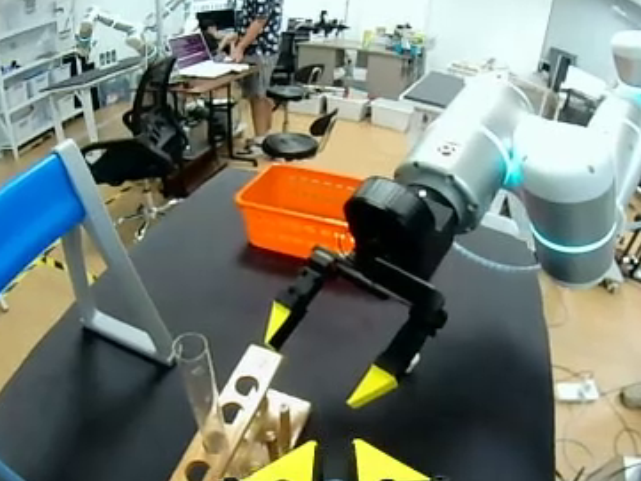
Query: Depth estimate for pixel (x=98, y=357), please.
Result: Approximately 0.410 metres
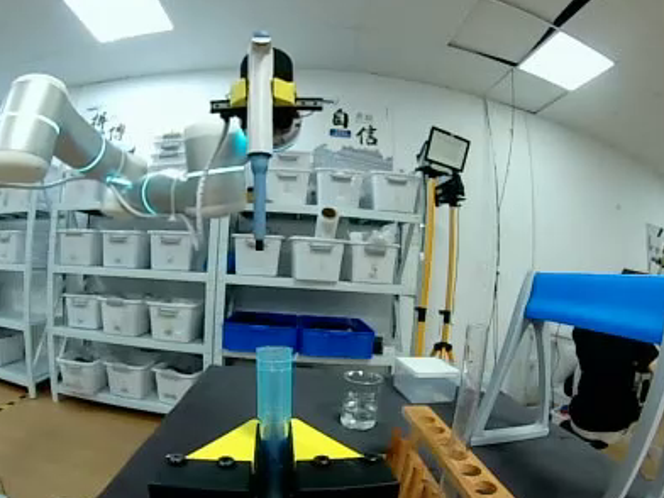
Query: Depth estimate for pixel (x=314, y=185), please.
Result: Approximately 2.168 metres
